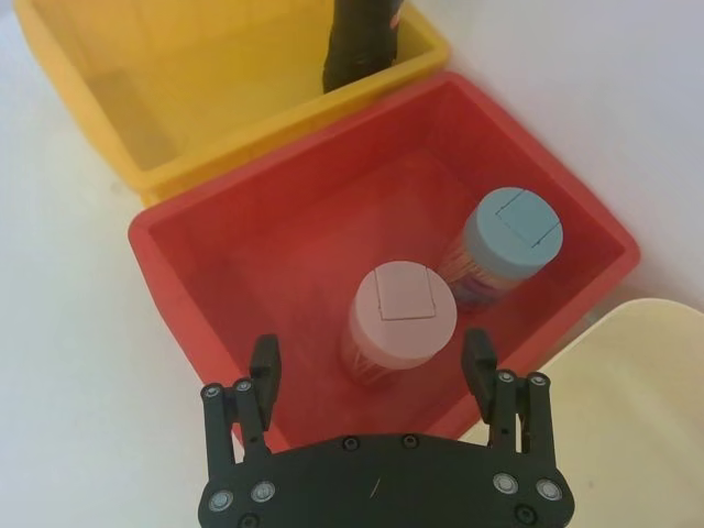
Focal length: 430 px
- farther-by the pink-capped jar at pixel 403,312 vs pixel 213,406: 6 cm
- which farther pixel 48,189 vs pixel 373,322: Pixel 48,189
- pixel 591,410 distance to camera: 28 cm
